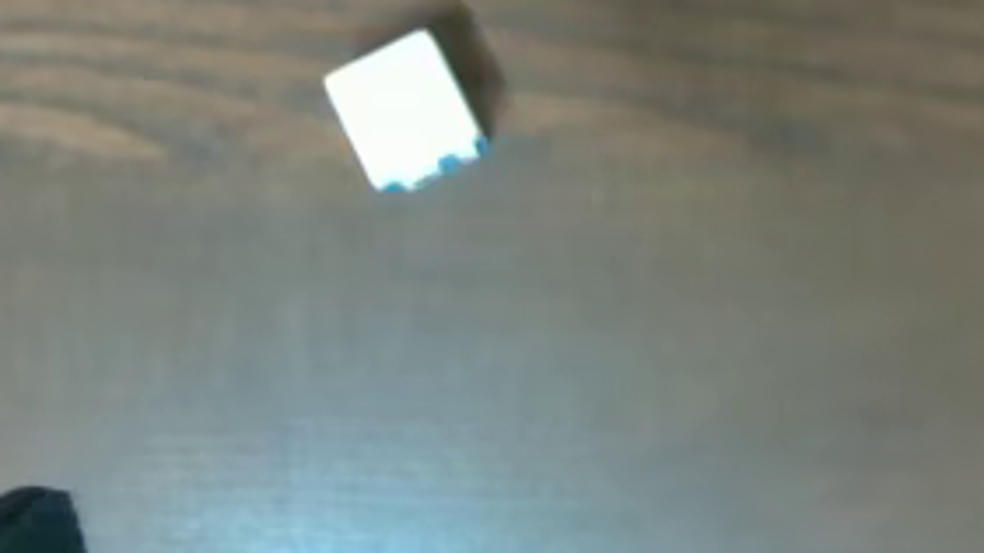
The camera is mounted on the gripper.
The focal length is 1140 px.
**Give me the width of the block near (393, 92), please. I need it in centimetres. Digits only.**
3.1

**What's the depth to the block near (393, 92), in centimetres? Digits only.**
28.6

